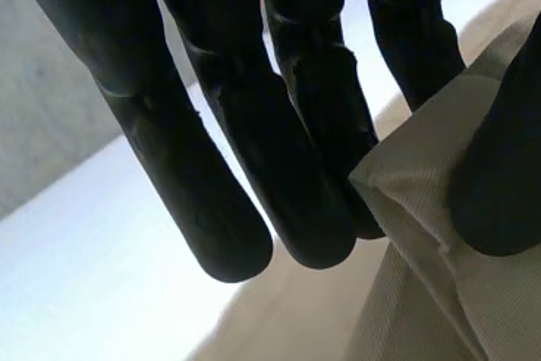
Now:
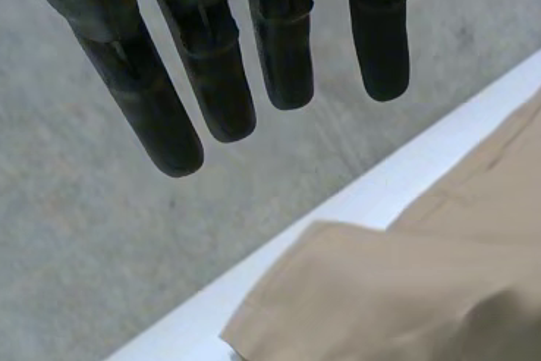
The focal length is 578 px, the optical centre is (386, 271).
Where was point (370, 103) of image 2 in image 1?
out of view
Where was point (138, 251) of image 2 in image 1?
[6, 122]
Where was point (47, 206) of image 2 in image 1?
out of view
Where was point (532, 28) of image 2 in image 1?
out of view
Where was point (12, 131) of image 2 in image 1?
out of view
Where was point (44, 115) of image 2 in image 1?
out of view
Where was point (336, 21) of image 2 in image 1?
out of view
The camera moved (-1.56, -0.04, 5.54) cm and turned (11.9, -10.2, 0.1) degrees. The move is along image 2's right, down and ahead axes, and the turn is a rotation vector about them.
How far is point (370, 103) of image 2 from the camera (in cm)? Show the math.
Match in image 1: out of view, so can't triangulate
Depth by eye ≈ 71.5 cm
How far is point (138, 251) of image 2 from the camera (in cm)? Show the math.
Match in image 1: (6, 122)
Lens distortion: too large to triangulate
Depth by eye ≈ 64.8 cm
